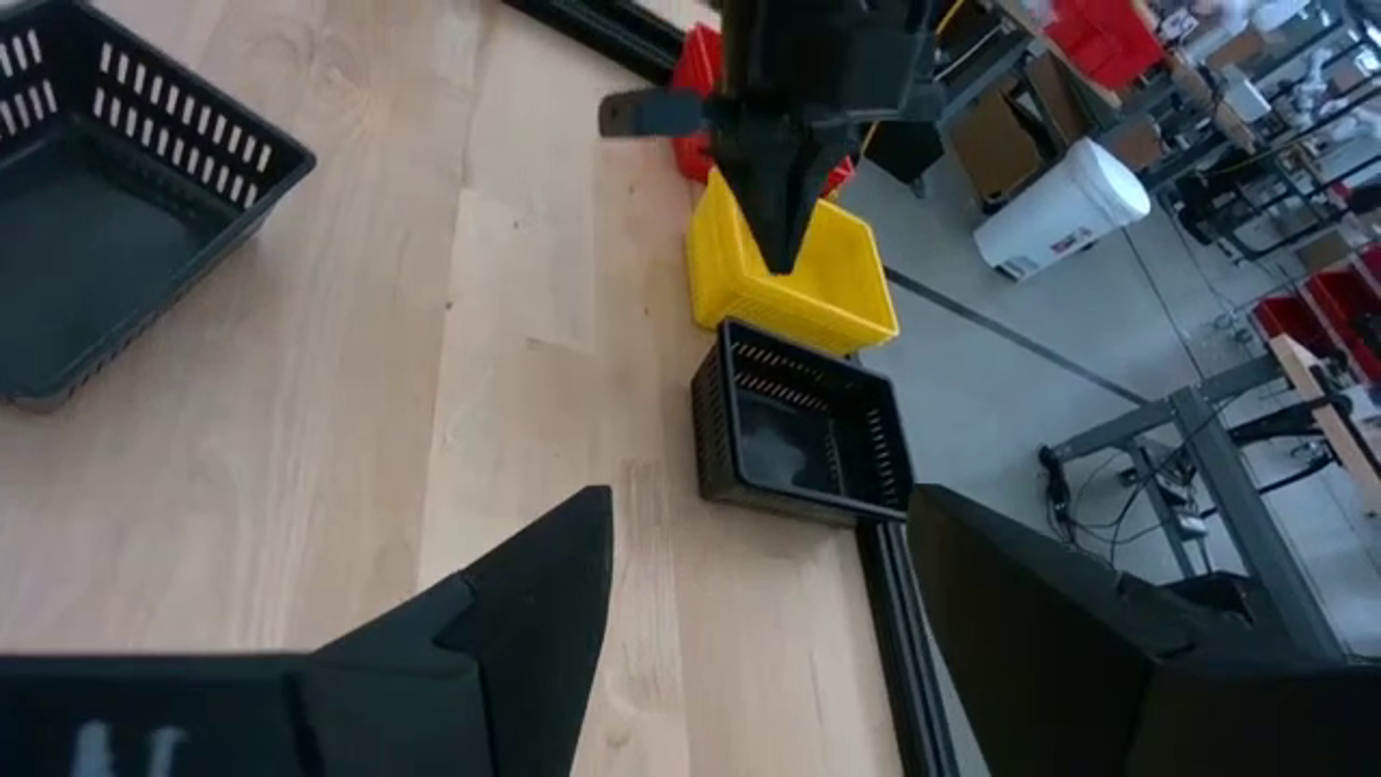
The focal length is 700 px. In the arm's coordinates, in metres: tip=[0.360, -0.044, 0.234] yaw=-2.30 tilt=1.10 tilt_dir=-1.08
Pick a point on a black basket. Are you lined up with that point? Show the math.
Black basket: at (803, 456)
Where the gripper would land, going straight down: (378, 739)
Offset right in the picture ≈ 0.235 m
Offset up in the picture ≈ 0.205 m
Picture right, in the arm's axes = (cos(yaw), sin(yaw)) = (cos(-2.30), sin(-2.30)) = (-0.666, -0.746)
Picture up, in the arm's axes = (-sin(yaw), cos(yaw)) = (0.746, -0.666)
Move = offset right * picture right + offset up * picture up = 0.235 * (-0.666, -0.746) + 0.205 * (0.746, -0.666) = (-0.004, -0.312) m
Target = tip + move = (0.360, -0.044) + (-0.004, -0.312) = (0.356, -0.356) m
Length of the move = sqrt((-0.004)^2 + (-0.312)^2) = 0.312 m
Lined up (within 0.02 m)? 0.312 >= 0.02, so no
